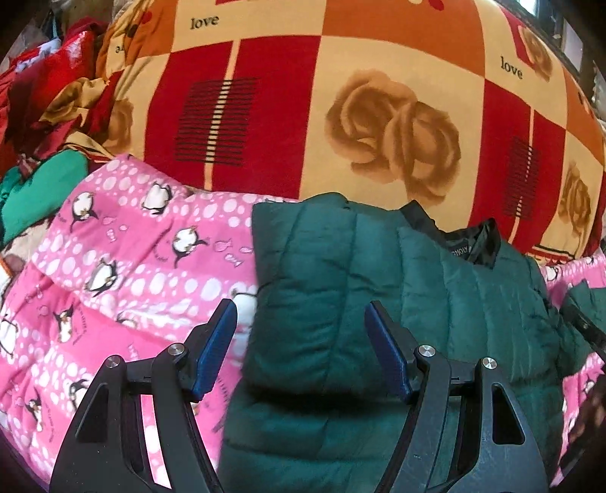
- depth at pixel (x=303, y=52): 24 centimetres
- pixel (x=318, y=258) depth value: 18 centimetres
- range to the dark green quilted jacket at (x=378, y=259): 19 centimetres
